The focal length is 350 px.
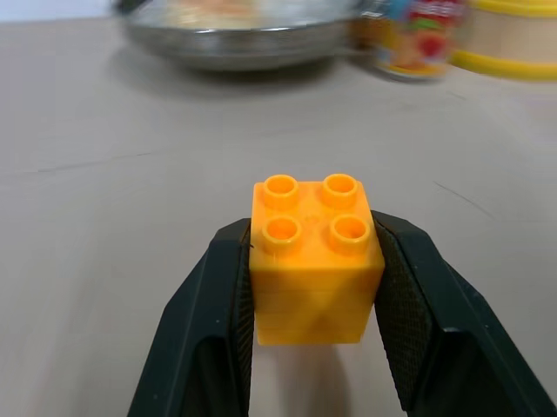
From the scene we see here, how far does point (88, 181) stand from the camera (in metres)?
0.19

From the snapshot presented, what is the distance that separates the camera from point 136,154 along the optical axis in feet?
0.68

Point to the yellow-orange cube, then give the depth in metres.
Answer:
(315,256), 0.084 metres

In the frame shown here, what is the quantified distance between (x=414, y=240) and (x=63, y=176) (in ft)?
0.62

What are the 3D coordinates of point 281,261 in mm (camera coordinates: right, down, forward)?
(1, 13, 83)

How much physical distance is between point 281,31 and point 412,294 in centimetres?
20.4

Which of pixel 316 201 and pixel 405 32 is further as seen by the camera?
pixel 405 32

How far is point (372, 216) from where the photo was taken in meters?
0.10

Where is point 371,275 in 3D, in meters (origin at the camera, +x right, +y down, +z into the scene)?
(0.022, 0.016, 0.083)

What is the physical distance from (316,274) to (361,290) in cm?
1.4

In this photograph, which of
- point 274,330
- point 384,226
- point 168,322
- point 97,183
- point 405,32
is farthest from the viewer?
point 405,32

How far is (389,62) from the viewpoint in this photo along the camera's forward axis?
0.28 meters

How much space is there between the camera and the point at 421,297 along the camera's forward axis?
0.06 m

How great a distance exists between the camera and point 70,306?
0.12 meters

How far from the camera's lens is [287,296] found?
0.298 ft

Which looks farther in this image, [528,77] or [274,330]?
[528,77]

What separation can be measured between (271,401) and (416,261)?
2.43 inches

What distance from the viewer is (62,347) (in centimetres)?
11.3
